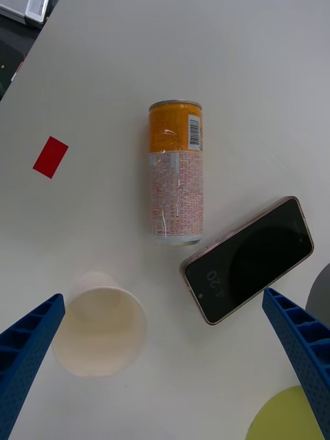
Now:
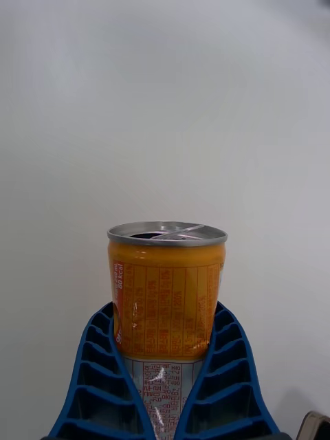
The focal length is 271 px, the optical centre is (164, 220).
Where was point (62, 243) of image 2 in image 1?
[171, 49]
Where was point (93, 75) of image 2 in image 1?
out of view
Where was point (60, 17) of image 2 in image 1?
out of view
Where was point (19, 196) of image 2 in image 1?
[153, 9]
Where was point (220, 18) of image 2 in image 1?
out of view
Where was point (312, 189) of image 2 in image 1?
out of view
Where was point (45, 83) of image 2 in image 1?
out of view
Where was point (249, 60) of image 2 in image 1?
out of view
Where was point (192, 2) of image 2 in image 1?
out of view
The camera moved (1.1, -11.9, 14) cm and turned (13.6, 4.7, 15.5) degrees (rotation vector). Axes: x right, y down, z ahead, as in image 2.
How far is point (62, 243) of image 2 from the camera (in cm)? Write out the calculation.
In image 1: (171, 49)
Lens distortion: small
With the camera's turn undone = (171, 49) rotated by (-13.6, -4.7, -15.5) degrees = (116, 134)
Shift in y = 134 - 243 = -109 px
Pixels from centre = 134 - 220 = -86 px
Depth = (focal length × move down - pixels from centre × move ahead) / shift = (271 × (-11.9) - (-86) × 14) / (-109) = (-3224.9 - (-1204)) / (-109) = -2020.9 / (-109) = 18.5 cm
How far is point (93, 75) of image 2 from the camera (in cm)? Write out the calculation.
In image 1: out of view, so can't triangulate
Estimated depth ≈ 21.8 cm
